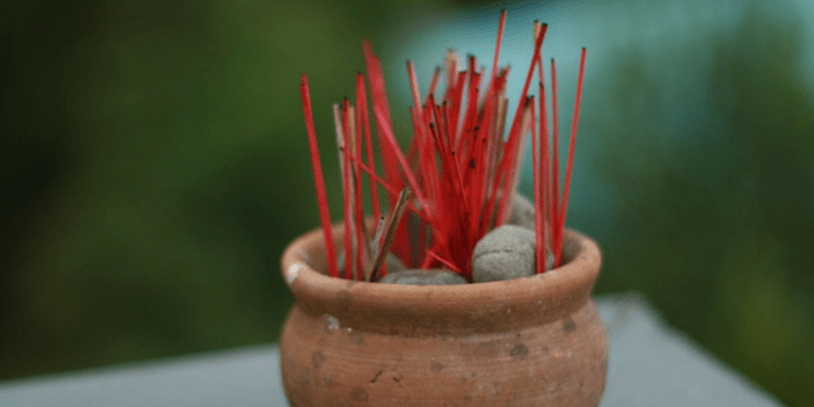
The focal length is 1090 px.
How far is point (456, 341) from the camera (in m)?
0.41
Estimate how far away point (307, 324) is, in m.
0.44
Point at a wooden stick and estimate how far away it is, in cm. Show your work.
Pixel: (388, 234)
Endpoints: (369, 280), (409, 187)
Size in pixels = √((409 - 369)² + (280 - 187)²) = 101 px
Actual size ≈ 3.9 cm
Depth = focal length × actual size / size in pixels = 1090 × 3.9 / 101 = 42.1 cm
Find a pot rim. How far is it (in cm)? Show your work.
Pixel: (438, 299)
Endpoints: (292, 293), (588, 293)
Size in pixels = 588 - 292 = 296 px
Actual size ≈ 11.1 cm
Depth = focal length × actual size / size in pixels = 1090 × 11.1 / 296 = 40.9 cm
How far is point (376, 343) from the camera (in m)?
0.41
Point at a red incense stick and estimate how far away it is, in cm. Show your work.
Pixel: (318, 178)
Endpoints: (303, 75), (334, 276)
Size in pixels = √((334 - 303)² + (276 - 75)²) = 203 px
Actual size ≈ 8.4 cm
Depth = focal length × actual size / size in pixels = 1090 × 8.4 / 203 = 45.1 cm
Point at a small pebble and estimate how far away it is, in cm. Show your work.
Pixel: (423, 277)
Endpoints: (381, 278), (466, 280)
Size in pixels = √((466 - 381)² + (280 - 278)²) = 85 px
Actual size ≈ 3.4 cm
Depth = focal length × actual size / size in pixels = 1090 × 3.4 / 85 = 43.6 cm
